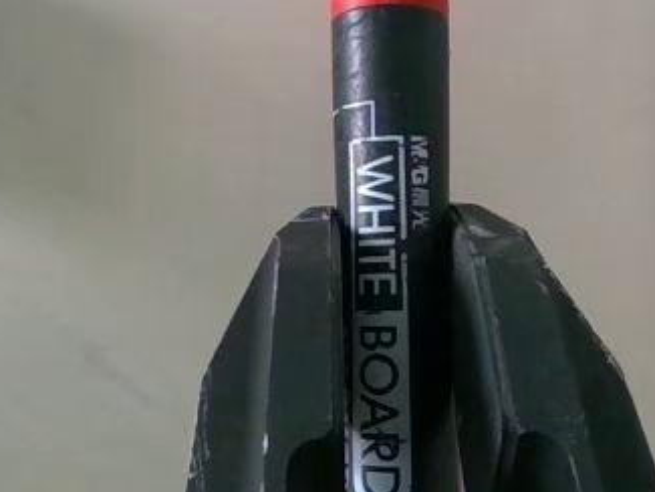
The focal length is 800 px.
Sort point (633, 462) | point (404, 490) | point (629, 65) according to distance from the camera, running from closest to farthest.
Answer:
point (633, 462), point (404, 490), point (629, 65)

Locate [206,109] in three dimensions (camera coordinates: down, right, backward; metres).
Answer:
(-0.026, -0.023, -0.148)

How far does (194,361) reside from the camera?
0.146 metres

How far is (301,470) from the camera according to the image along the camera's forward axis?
0.252ft

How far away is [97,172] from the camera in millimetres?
149

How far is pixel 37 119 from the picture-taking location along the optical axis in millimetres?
150

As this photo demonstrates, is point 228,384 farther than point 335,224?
No

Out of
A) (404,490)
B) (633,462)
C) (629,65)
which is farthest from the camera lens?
(629,65)

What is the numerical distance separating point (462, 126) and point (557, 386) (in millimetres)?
73

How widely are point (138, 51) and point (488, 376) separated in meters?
0.097

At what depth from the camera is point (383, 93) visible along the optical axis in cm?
10.7

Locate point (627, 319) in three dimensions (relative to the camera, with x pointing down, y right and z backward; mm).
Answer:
(13, 54, -142)

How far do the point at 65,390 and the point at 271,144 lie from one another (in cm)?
5.9

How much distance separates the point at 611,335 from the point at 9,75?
0.402 feet

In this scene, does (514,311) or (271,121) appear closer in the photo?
(514,311)

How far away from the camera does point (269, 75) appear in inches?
5.82

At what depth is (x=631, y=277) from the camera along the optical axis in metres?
0.143

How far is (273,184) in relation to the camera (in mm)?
147

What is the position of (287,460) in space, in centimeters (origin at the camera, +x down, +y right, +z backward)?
(2.0, -0.4, -7.5)

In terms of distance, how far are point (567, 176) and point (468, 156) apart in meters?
0.018

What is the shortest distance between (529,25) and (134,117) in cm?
7.6

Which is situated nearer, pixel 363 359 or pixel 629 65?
pixel 363 359

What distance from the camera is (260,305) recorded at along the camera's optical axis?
9.5 centimetres
